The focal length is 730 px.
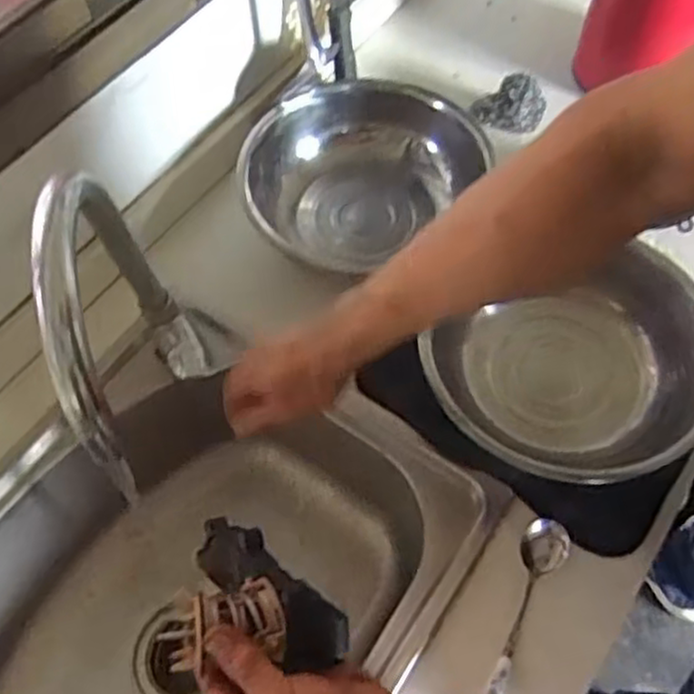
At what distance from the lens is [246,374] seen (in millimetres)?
572

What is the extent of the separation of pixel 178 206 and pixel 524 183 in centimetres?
48.1

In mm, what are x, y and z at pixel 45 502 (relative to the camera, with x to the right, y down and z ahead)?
(-300, 155, 727)

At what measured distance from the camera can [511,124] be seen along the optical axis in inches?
34.45

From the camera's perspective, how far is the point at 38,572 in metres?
0.76

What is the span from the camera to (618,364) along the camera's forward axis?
27.47 inches

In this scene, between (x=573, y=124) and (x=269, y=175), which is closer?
(x=573, y=124)

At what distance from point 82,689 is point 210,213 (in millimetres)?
543

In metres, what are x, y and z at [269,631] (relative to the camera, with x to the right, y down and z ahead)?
(-0.049, 0.179, 0.458)

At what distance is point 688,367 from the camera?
623 mm

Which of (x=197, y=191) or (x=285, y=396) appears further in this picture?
(x=197, y=191)

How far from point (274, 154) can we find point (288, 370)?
0.36 m

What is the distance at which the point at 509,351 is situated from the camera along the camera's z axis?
0.73 metres

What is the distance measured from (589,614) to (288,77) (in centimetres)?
66.0

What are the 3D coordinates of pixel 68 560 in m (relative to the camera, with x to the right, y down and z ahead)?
(-0.300, 0.231, 0.787)

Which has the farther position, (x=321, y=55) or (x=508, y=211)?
(x=321, y=55)

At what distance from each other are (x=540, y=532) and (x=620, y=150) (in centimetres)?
34.1

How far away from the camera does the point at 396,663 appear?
1.938 ft

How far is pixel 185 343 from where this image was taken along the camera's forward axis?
2.184 ft

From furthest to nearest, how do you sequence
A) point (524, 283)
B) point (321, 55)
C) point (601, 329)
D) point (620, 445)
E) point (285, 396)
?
point (321, 55)
point (601, 329)
point (620, 445)
point (285, 396)
point (524, 283)

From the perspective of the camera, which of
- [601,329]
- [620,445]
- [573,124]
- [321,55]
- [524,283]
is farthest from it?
[321,55]

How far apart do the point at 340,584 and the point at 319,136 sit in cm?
51.2

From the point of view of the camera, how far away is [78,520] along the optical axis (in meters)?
0.78
